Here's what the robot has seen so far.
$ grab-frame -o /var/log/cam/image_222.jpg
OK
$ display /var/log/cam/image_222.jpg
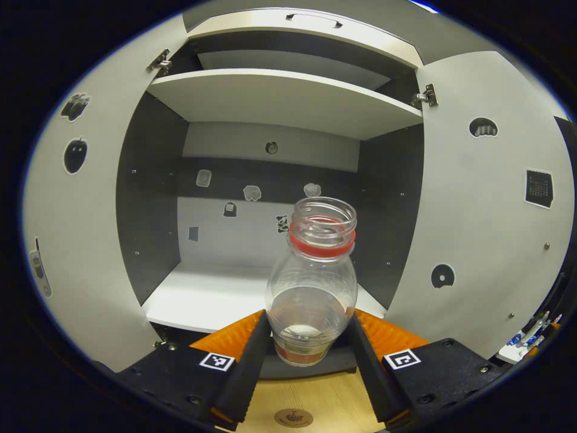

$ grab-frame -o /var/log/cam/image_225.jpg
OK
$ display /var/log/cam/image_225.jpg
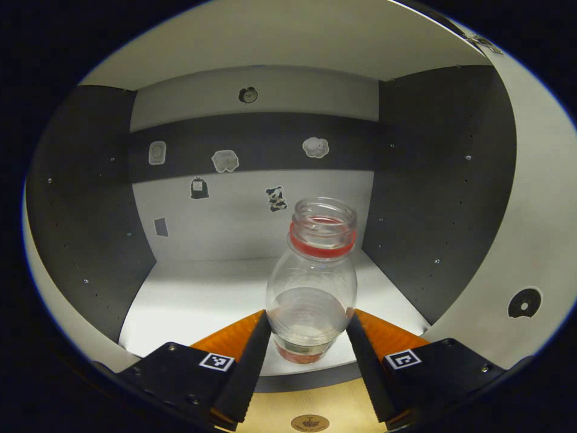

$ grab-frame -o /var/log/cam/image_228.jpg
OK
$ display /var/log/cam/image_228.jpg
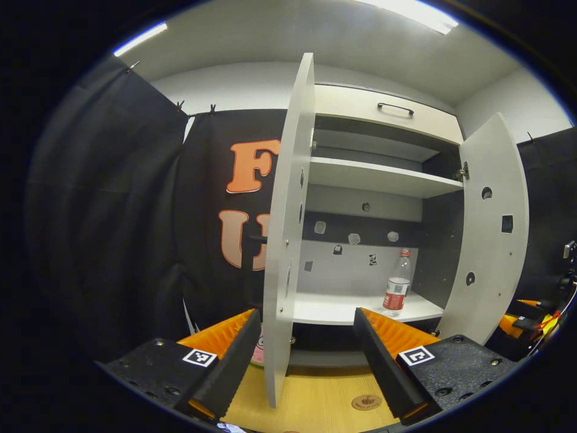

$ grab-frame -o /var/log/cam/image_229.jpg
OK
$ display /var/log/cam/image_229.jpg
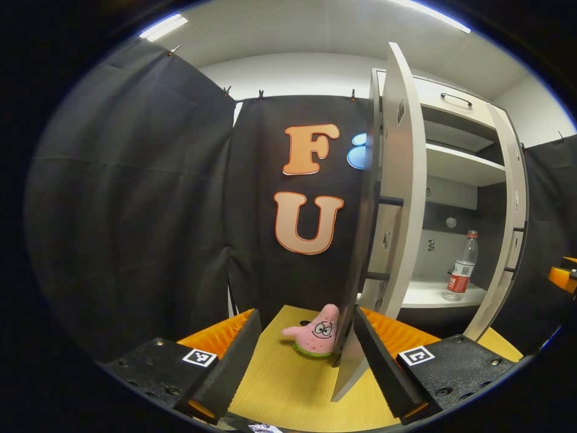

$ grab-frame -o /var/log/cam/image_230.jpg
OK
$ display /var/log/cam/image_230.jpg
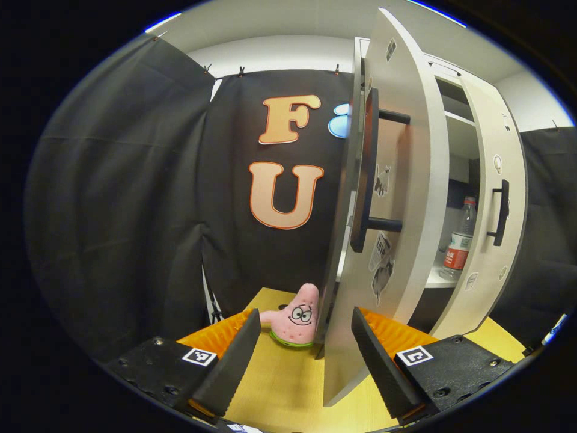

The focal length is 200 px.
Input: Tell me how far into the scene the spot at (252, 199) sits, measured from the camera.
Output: about 854 millimetres
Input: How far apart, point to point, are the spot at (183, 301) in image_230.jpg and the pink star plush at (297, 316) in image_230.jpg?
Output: about 619 millimetres
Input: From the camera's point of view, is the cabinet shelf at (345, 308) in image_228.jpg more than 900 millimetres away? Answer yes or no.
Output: no
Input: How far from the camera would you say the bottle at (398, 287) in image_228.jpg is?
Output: about 405 millimetres
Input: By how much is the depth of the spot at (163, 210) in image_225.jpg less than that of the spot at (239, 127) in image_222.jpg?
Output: 129 millimetres
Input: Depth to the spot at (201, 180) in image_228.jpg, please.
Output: about 955 millimetres
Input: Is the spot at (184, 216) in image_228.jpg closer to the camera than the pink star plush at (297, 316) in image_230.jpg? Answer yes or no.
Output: no
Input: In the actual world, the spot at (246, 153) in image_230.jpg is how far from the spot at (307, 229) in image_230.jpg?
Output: about 485 millimetres
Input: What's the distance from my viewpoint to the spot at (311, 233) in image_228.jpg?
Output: about 716 millimetres
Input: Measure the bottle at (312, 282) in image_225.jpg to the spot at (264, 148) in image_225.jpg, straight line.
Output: about 286 millimetres
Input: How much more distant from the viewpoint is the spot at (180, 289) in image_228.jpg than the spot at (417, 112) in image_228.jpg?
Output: about 456 millimetres
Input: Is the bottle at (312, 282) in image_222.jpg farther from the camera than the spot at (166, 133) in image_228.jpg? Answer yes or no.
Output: no
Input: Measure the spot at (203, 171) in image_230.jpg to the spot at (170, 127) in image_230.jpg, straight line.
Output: about 305 millimetres
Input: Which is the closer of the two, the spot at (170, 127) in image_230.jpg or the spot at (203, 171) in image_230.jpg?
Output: the spot at (170, 127) in image_230.jpg
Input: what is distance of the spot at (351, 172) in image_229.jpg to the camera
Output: about 817 millimetres
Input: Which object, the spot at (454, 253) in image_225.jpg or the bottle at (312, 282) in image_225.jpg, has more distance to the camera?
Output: the spot at (454, 253) in image_225.jpg
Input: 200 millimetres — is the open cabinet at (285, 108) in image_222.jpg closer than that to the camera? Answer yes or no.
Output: no
